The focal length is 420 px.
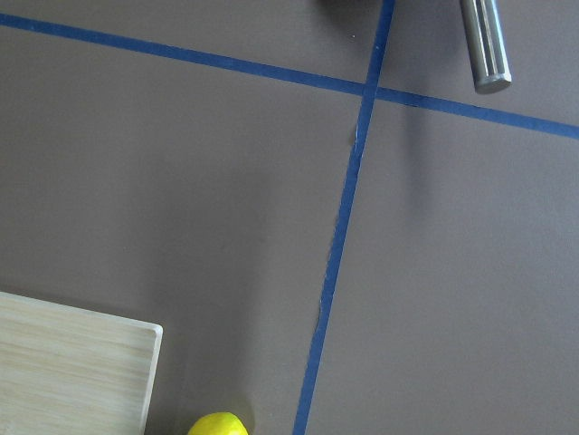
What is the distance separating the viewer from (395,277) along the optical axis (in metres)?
0.350

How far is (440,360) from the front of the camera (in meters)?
0.349

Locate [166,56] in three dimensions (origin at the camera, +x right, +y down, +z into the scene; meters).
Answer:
(-0.104, -0.134, 0.352)

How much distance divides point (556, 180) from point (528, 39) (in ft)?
0.393

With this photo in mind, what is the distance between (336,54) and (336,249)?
0.163 metres

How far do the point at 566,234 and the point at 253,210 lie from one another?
0.859 feet

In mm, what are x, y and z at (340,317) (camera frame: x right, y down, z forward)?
(42, 85, 351)

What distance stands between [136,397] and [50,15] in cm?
32.9

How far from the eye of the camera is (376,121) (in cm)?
35.0

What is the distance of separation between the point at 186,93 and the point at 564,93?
0.316 meters

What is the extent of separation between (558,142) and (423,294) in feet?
0.553

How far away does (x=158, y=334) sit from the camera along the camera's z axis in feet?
1.140

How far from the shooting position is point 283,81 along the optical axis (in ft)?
1.150

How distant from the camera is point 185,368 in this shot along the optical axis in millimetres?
353

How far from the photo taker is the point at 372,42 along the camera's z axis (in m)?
0.349

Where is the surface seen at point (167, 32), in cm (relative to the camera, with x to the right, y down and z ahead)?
(-10.3, -15.5, 35.2)

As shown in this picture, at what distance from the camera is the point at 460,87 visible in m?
0.348

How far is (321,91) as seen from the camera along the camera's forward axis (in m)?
0.350
